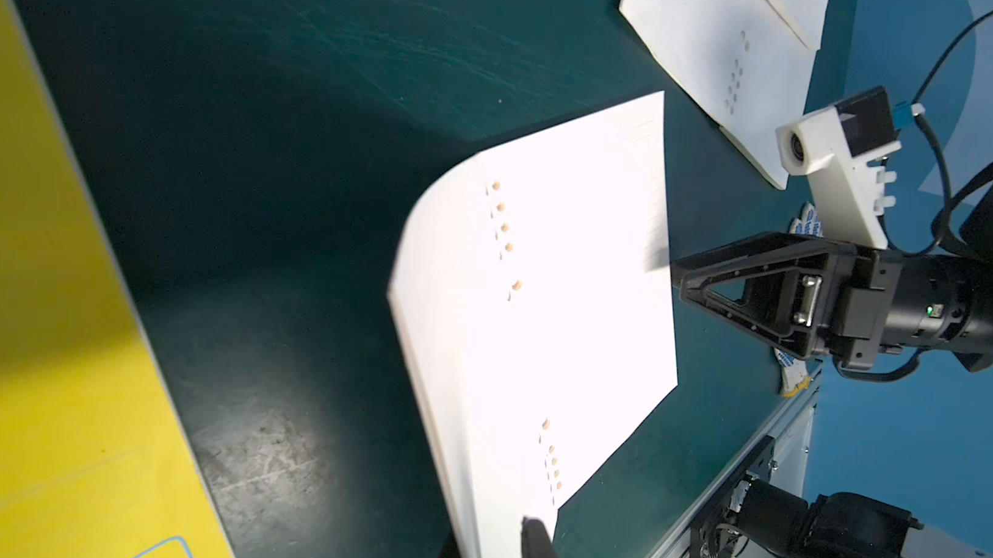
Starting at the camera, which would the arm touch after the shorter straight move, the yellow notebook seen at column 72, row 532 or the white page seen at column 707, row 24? the yellow notebook
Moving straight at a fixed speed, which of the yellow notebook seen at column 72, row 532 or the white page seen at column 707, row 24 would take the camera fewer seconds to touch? the yellow notebook
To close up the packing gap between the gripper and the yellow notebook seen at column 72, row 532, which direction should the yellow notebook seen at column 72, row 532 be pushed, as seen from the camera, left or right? right
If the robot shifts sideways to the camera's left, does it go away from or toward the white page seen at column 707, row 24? away from
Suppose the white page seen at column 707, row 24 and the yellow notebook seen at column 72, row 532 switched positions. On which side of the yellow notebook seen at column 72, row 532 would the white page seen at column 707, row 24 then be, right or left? left
